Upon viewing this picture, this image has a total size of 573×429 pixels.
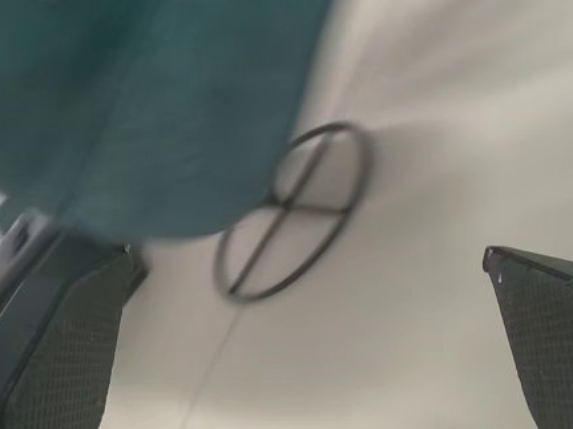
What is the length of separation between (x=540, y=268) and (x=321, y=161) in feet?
0.74

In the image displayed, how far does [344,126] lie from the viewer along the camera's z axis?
0.31 m

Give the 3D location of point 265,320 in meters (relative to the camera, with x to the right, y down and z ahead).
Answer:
(-0.010, 0.051, 0.252)

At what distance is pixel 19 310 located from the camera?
0.07m

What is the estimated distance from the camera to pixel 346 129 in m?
0.31

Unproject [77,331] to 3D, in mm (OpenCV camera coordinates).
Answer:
(-30, 17, 73)

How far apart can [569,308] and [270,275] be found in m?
0.20

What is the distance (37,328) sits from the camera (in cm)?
6.4

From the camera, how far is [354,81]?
1.110 ft

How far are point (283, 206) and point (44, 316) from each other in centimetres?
24.2

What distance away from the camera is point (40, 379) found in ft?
0.20

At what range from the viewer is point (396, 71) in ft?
1.01

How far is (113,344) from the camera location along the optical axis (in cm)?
8.9

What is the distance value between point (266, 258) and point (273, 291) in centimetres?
2.7

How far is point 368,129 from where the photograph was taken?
29.1 centimetres

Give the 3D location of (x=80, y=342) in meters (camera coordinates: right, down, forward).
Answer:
(-0.030, 0.018, 0.073)
